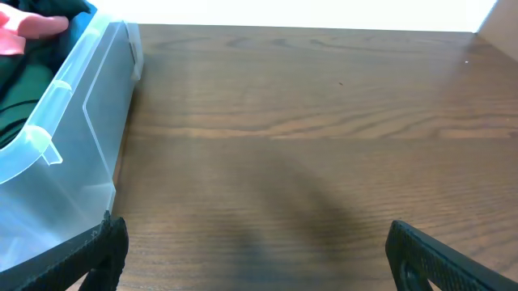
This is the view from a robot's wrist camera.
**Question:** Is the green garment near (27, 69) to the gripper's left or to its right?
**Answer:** left

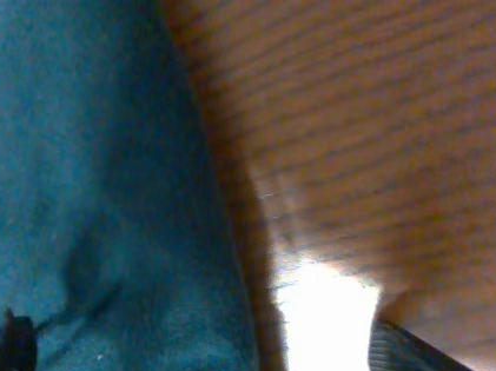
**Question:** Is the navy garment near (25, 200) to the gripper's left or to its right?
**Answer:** left

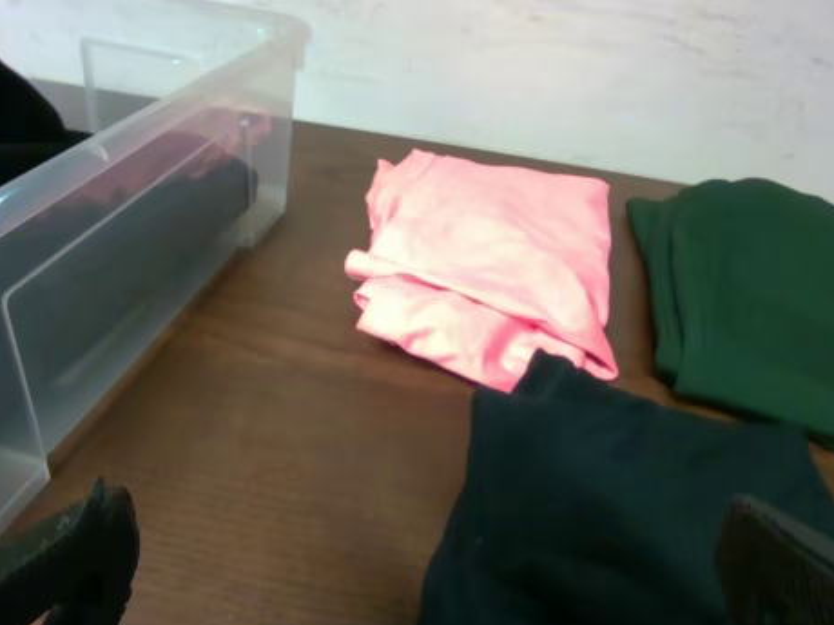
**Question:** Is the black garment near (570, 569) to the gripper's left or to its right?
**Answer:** right

